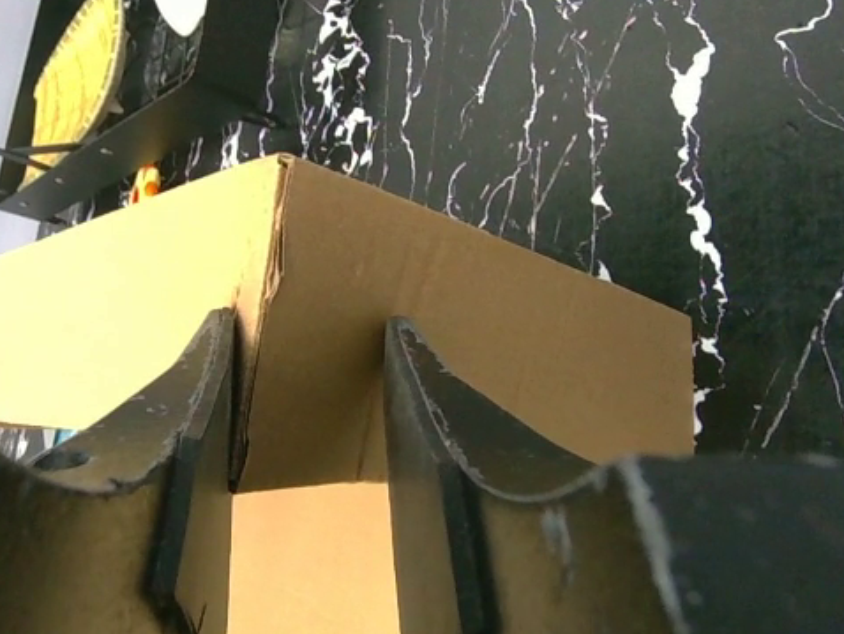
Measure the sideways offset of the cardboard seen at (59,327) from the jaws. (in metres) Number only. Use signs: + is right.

-0.077

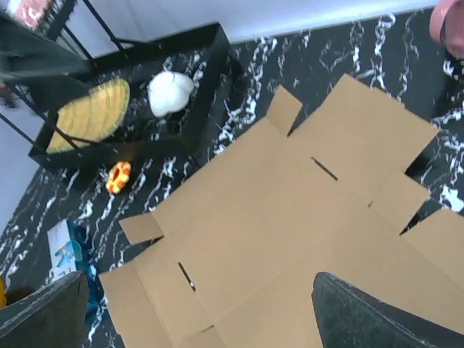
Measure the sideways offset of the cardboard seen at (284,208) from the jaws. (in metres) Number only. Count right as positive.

+0.120

